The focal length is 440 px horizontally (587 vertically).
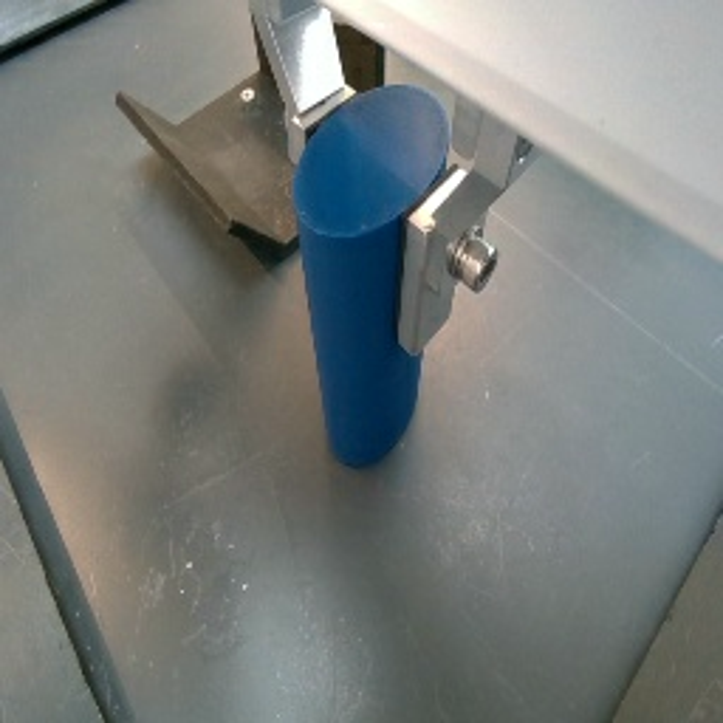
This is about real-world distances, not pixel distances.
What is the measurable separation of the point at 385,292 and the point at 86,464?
0.156 metres

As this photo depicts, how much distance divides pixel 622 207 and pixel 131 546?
0.284 meters

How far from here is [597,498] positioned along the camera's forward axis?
0.589 ft

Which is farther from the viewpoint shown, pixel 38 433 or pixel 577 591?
pixel 38 433

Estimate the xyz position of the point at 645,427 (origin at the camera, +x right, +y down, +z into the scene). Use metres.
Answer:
(0.128, 0.022, 0.192)

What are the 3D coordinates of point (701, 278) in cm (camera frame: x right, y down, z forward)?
(18.0, -3.2, 22.6)

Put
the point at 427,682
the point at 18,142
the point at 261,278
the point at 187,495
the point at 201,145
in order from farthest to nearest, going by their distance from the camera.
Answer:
the point at 18,142 → the point at 201,145 → the point at 261,278 → the point at 187,495 → the point at 427,682

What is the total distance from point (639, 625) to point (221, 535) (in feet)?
0.528

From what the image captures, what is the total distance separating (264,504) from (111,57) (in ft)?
1.046

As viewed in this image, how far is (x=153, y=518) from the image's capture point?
18.5cm

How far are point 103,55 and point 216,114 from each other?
0.446 feet

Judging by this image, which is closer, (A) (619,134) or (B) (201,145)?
(A) (619,134)

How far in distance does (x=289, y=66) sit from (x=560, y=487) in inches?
6.19

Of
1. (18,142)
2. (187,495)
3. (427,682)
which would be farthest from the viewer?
(18,142)

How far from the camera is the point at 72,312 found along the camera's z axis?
0.236 meters

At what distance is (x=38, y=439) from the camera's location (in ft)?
0.667

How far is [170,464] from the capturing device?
0.639 ft

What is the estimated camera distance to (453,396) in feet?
0.667

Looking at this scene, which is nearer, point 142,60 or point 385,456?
point 385,456

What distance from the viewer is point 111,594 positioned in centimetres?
17.2

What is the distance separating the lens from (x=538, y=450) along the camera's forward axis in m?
0.190

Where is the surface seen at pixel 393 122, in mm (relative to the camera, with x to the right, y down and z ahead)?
(12, -51, 125)

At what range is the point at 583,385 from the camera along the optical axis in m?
0.203
